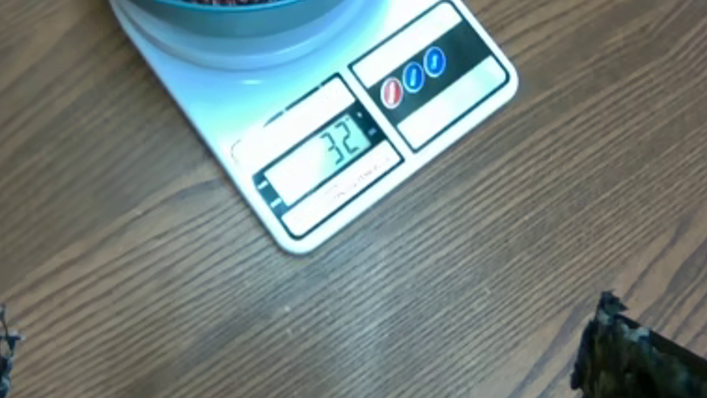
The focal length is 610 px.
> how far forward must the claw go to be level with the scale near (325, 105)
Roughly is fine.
20 cm
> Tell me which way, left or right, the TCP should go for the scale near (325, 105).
Right
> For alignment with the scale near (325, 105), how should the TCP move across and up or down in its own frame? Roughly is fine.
Right by 1 cm; down by 5 cm
